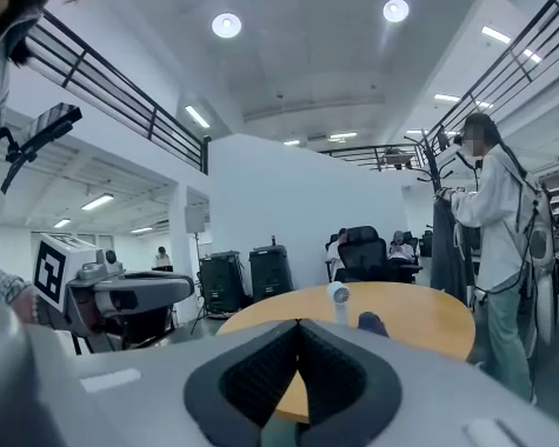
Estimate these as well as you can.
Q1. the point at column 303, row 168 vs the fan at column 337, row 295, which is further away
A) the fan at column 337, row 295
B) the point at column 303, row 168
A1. B

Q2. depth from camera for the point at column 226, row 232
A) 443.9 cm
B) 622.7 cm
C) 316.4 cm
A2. C

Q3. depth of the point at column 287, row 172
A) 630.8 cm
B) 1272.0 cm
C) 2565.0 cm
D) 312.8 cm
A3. D

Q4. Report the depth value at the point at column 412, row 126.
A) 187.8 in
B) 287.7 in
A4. A

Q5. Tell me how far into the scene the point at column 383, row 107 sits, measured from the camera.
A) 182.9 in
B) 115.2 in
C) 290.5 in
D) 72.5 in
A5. A

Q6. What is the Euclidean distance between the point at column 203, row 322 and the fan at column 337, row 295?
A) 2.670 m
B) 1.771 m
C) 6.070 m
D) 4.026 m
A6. A

